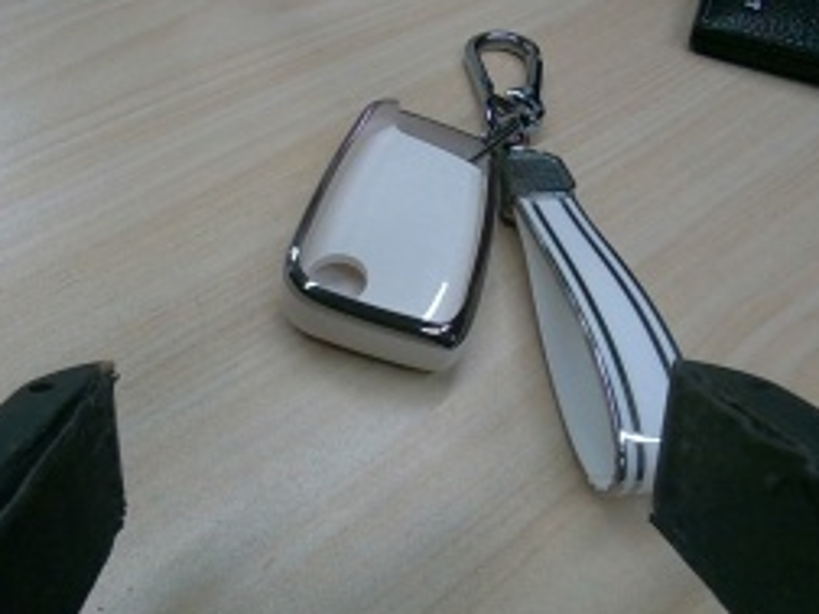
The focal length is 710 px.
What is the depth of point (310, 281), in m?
0.14
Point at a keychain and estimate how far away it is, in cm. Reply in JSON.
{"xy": [424, 183], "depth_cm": 16.2}
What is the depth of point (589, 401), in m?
0.13
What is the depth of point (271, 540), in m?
0.13
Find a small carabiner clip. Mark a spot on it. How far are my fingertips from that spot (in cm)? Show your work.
Where the fingertips would meet: at (394, 394), depth ≈ 11.4 cm
Small carabiner clip: at (515, 108), depth ≈ 19.1 cm
Ahead = object depth - fingertip depth = 19.1 - 11.4 = 7.7 cm
Right of the fingertips ≈ 3.9 cm
Down from the fingertips ≈ -7.2 cm
Total distance = √(ahead² + right² + down²) = √(7.7² + 3.9² + (-7.2)²) = 11.2 cm
